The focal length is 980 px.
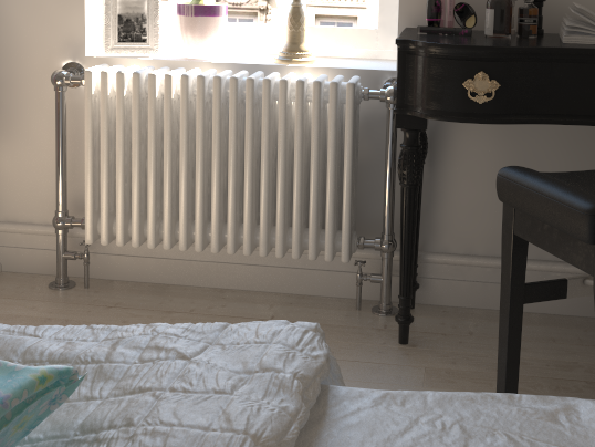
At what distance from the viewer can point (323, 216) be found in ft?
9.57

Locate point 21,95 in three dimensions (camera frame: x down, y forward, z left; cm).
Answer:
(-39, 303, 85)

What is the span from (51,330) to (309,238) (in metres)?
1.45

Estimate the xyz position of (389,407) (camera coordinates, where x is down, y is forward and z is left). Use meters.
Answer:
(0.23, 1.29, -0.12)

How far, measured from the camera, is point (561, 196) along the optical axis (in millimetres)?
1910

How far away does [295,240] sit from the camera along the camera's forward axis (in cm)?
282

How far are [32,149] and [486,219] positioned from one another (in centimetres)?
141

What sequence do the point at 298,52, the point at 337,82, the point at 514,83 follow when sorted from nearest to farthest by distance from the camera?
the point at 514,83 → the point at 337,82 → the point at 298,52

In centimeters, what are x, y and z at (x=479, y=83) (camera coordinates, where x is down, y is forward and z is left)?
(-34, 234, -44)

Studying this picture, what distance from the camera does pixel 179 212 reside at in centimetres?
287

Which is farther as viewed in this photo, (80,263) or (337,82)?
(80,263)

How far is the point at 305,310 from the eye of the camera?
2.91 m

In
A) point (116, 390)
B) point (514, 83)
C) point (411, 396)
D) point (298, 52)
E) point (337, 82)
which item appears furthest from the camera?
point (298, 52)

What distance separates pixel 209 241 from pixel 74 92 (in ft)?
2.05

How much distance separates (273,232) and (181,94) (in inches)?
18.9

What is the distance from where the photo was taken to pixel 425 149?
2.78 metres

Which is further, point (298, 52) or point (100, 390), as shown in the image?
point (298, 52)

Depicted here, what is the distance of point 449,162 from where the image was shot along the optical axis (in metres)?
2.85

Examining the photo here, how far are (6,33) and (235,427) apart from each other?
87.6 inches

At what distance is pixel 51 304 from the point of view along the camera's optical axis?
2.93 meters

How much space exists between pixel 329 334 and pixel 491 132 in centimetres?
73

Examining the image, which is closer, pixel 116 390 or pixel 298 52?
pixel 116 390

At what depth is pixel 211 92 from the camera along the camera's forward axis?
2.79 meters
